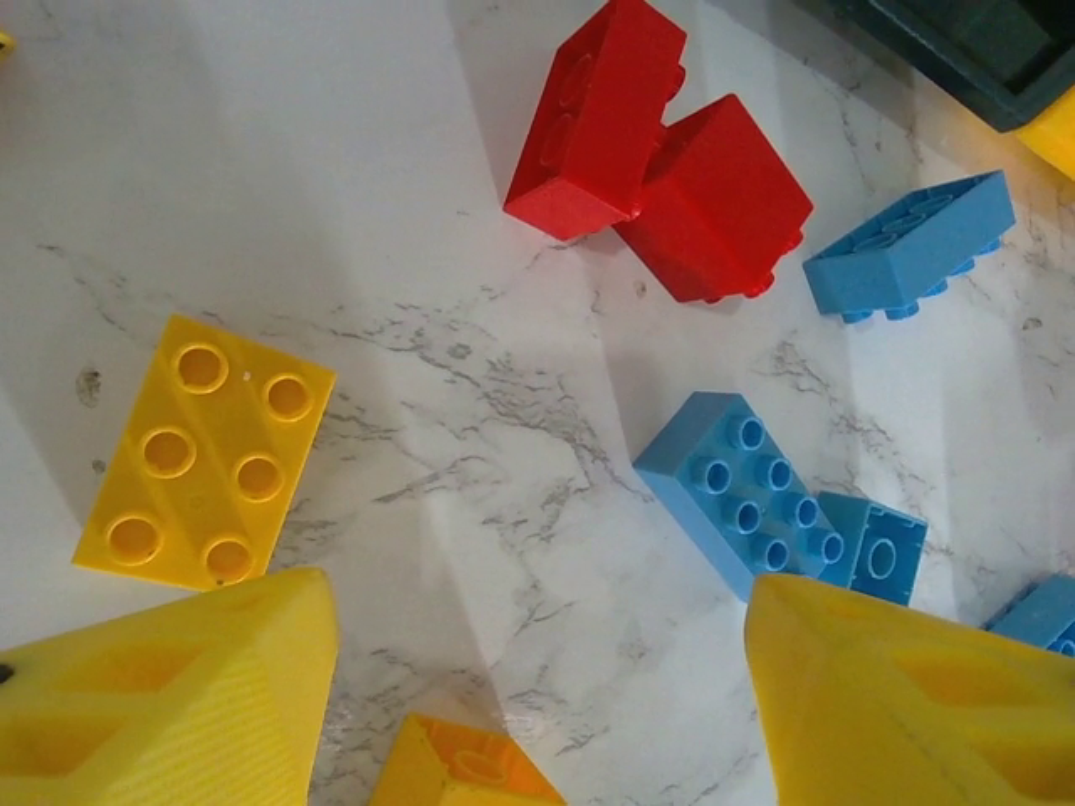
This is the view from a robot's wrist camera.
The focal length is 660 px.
If the gripper drifted off the yellow lego @ x=192, y=504 and ended up over the blue lego @ x=897, y=261, which way did it drift, left or right? right
If a flash went off at the camera, which object would its light reach first, the blue lego @ x=897, y=261 or the yellow lego @ x=192, y=504? the yellow lego
If this photo were flipped vertically, which side would the yellow lego @ x=192, y=504 be on, right or left? left
Sliding the camera sideways to centre the blue lego @ x=897, y=261, which way should it move, left or right? right
Which of the yellow lego @ x=192, y=504 or the blue lego @ x=897, y=261 has the larger y coordinate if y increases downward in the image? the yellow lego
If y grows downward from the top of the photo, does the red lego @ x=613, y=76 have a bigger y than the yellow lego @ x=192, y=504? no
